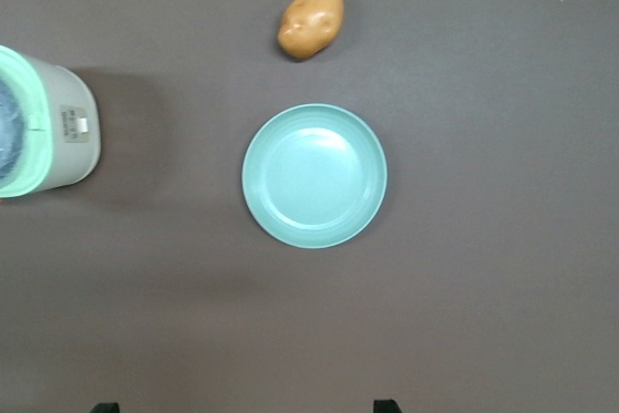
Verify: width of the mint-green plate > 40 cm? Reply YES or NO.
NO

Depth to the mint-green plate, please. (Unit: cm)
That's 60.4 cm.

